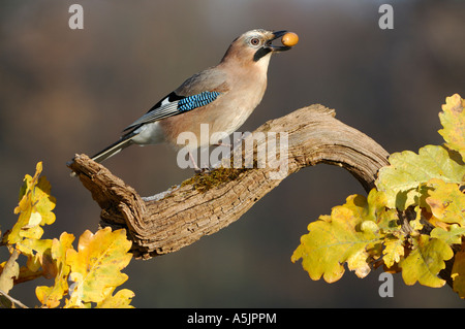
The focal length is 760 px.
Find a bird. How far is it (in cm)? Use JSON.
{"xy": [209, 97], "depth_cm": 129.2}
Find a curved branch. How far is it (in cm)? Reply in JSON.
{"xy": [229, 185], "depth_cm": 104.4}
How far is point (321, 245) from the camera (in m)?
0.84
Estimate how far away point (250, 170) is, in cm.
105.0
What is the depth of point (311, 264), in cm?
83.5
